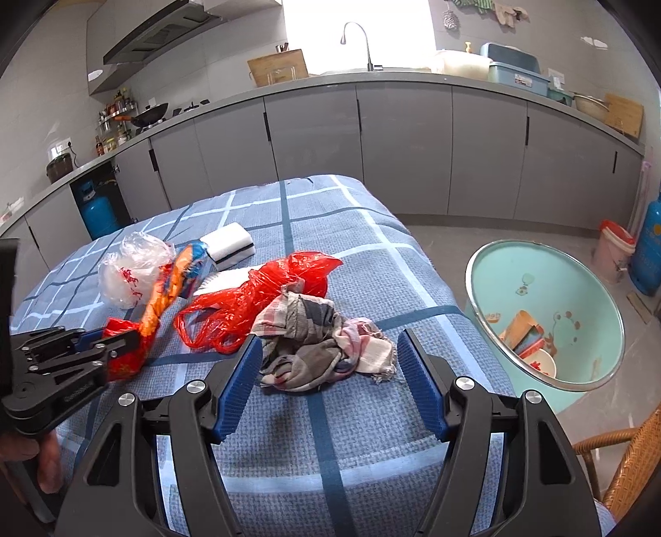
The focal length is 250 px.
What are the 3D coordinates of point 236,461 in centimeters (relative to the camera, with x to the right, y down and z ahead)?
(-5.4, 11.4, 11.5)

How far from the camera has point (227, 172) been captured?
48.23 inches

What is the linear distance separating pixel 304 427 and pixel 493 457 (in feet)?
0.389

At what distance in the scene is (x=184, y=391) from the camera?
0.069 m

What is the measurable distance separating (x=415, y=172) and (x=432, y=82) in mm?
443

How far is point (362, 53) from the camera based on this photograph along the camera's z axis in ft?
3.628

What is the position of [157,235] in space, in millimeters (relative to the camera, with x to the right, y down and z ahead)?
(-310, -65, 388)

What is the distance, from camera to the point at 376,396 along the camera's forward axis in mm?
145

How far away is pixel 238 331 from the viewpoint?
184 mm

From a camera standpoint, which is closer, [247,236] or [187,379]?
[187,379]

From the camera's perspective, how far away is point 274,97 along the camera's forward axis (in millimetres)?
952

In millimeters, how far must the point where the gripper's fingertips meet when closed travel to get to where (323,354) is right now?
24

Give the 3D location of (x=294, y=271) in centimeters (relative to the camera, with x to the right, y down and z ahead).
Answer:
(-2.3, 0.0, 17.9)

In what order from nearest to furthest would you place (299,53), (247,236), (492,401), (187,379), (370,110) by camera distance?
(492,401)
(187,379)
(247,236)
(370,110)
(299,53)

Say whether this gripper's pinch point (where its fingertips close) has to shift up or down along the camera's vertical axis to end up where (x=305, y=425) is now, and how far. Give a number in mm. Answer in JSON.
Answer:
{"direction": "down", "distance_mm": 58}

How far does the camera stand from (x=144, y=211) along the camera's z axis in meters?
1.452

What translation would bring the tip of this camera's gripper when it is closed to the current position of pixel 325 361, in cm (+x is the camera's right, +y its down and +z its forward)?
(-0.2, 1.8, 1.9)

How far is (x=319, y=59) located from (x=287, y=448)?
178.7 centimetres

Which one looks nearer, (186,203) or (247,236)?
(247,236)

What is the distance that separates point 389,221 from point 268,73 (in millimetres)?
1499

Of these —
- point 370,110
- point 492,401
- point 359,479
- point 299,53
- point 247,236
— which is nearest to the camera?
point 492,401

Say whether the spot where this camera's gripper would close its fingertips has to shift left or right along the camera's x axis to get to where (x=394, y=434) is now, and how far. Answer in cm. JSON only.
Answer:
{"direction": "right", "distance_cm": 3.8}

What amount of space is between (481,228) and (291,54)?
4.886 ft

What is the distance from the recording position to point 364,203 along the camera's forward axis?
1.239 feet

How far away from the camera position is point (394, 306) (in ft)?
0.661

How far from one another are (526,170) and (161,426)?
1466mm

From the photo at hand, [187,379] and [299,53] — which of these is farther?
[299,53]
